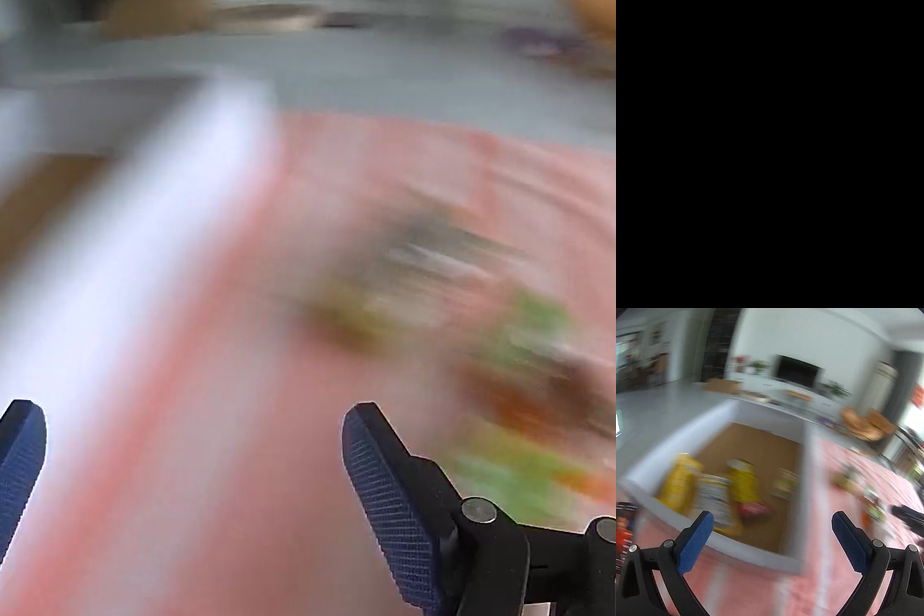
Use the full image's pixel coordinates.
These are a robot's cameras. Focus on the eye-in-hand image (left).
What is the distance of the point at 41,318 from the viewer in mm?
258

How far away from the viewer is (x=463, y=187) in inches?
16.97

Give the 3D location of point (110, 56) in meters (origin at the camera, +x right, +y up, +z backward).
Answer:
(-1.045, 1.410, -2.363)

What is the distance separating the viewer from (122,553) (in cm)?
23.1

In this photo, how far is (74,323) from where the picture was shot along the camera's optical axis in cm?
28.7

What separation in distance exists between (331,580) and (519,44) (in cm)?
258.4

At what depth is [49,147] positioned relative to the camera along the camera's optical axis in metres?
0.535

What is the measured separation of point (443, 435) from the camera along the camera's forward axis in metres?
0.274

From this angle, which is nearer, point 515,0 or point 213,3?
point 515,0

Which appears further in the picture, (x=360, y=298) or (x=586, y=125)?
(x=586, y=125)

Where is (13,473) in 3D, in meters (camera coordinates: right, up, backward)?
(-0.056, -0.034, -0.082)

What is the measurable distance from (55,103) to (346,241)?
15.60 inches

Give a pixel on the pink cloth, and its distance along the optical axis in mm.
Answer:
(197, 551), 234 mm

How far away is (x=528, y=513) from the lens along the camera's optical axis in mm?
210

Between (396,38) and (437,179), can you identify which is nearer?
(437,179)

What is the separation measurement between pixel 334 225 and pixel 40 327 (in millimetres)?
243

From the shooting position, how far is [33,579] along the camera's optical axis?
215 millimetres

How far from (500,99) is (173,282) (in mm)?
1781
